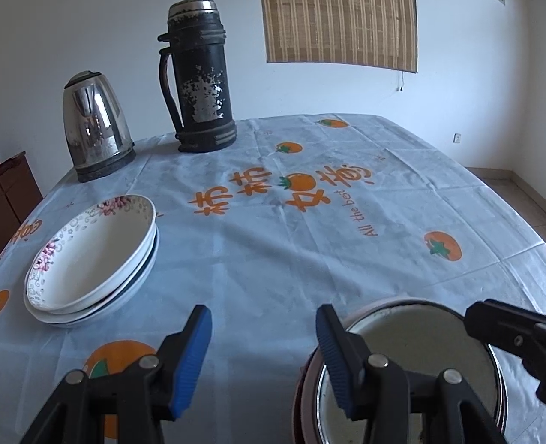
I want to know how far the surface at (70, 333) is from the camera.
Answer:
185 millimeters
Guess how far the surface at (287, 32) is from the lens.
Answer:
1447 millimeters
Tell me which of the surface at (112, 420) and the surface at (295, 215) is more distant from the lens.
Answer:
the surface at (295, 215)
